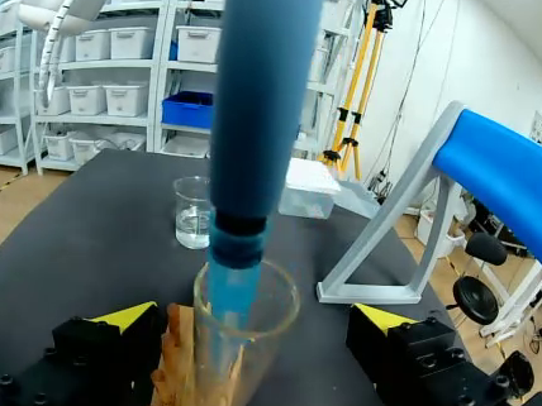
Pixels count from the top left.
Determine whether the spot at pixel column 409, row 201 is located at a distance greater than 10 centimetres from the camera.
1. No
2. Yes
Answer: 2
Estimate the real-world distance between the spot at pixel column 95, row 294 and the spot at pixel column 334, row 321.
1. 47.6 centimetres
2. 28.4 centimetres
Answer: 2
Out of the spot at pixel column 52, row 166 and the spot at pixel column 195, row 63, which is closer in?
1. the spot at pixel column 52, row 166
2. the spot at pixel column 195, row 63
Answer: 2
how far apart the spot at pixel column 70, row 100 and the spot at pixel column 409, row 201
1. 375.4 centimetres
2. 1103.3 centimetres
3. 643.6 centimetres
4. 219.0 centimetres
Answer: 4
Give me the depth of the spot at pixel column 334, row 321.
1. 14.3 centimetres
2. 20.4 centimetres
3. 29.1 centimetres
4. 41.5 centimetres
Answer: 3
